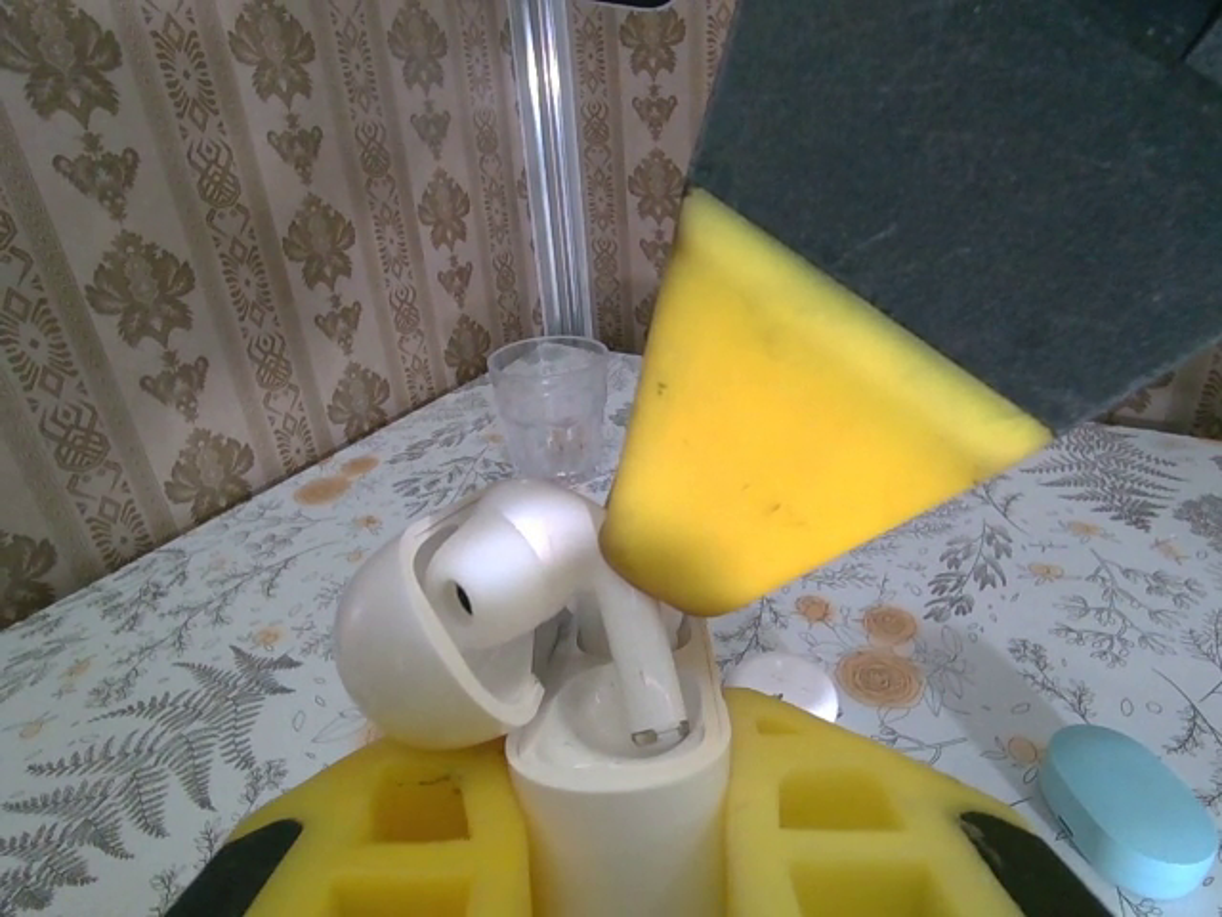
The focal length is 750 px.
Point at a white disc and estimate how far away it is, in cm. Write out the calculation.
Location: (783, 679)
Edges: (739, 663), (837, 696)
Apparent size = sqrt((837 - 739)^2 + (696 - 663)^2) = 103 px
Real size ≈ 4.4 cm
Depth = focal length * real size / apparent size = 750 * 4.4 / 103 = 32.0 cm
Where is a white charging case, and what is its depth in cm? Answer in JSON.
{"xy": [621, 774], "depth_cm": 6.3}
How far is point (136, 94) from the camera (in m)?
0.450
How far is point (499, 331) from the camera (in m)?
0.782
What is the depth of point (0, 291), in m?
0.412
